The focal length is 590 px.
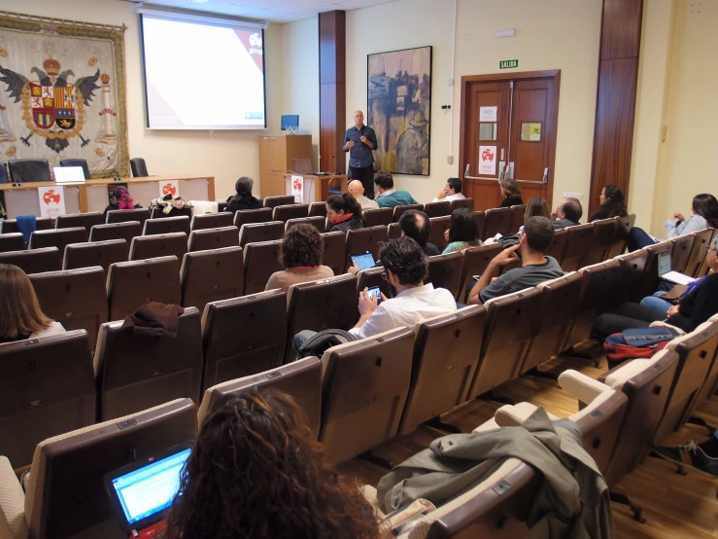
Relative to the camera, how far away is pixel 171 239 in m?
4.74

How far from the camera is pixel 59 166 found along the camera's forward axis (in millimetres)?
9023

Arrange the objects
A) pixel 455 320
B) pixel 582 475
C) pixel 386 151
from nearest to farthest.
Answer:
1. pixel 582 475
2. pixel 455 320
3. pixel 386 151

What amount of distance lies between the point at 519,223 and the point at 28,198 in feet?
21.3

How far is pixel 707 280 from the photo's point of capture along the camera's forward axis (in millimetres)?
3139

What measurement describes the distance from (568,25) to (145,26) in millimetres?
6896

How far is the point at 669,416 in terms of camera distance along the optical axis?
8.18 ft

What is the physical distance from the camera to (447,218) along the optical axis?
5.86 m

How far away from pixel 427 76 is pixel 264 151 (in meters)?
3.87

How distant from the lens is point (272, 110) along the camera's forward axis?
12438mm

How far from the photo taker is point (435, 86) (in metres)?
9.62

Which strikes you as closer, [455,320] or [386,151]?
[455,320]

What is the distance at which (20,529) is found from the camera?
1.54 meters

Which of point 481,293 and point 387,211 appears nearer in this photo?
point 481,293

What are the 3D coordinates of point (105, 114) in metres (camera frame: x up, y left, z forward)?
(2.58, 4.23, 9.84)

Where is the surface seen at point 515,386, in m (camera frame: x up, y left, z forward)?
(-0.73, -0.97, 3.66)

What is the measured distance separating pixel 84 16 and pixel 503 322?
30.5 feet

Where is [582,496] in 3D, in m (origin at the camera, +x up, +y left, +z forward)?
(-0.53, -0.52, 1.39)

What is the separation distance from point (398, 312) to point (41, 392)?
5.05 ft

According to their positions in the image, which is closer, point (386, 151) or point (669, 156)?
point (669, 156)

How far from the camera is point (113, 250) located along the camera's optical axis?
4.46m

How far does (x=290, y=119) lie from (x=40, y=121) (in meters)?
4.57

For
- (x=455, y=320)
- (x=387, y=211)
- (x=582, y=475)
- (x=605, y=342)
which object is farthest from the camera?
(x=387, y=211)
